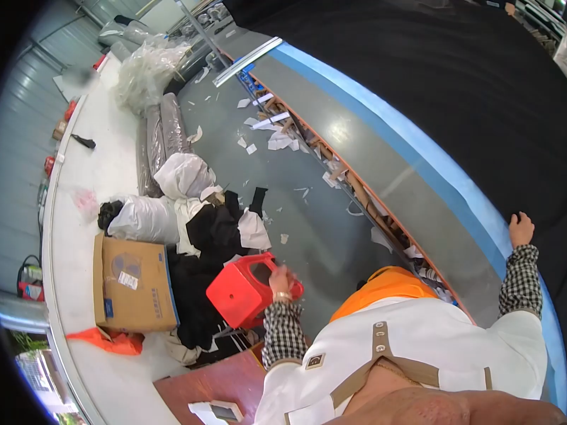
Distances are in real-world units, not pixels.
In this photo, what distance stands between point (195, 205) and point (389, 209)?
4.707ft

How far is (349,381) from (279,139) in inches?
66.23

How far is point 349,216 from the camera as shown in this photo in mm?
1335

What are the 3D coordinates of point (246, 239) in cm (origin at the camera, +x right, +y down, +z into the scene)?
(-25.4, 17.9, 146.2)

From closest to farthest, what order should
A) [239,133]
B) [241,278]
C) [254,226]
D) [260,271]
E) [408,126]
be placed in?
[408,126] → [241,278] → [260,271] → [254,226] → [239,133]

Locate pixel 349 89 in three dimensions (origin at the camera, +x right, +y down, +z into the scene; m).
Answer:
(0.225, -0.446, 0.671)

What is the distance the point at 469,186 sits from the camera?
457mm

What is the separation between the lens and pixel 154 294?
106.8 centimetres

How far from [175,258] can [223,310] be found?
2.081 ft

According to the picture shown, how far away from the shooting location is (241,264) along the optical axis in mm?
1150

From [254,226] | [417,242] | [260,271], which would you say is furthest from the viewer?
[254,226]

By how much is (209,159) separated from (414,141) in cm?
182.9

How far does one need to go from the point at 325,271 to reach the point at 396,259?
1.498ft

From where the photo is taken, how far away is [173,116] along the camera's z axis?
209.2 centimetres

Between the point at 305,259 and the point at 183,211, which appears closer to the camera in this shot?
the point at 305,259

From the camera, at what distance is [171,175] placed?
1.580m

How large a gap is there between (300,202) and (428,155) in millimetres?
1015

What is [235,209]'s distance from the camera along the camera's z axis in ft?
5.050

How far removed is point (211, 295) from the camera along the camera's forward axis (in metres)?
1.079

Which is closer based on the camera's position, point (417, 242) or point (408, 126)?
point (417, 242)

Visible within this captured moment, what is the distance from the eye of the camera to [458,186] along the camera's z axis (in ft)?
1.536

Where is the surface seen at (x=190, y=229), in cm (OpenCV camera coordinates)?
(-73.9, 13.5, 160.9)

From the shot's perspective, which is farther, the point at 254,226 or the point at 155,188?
the point at 155,188
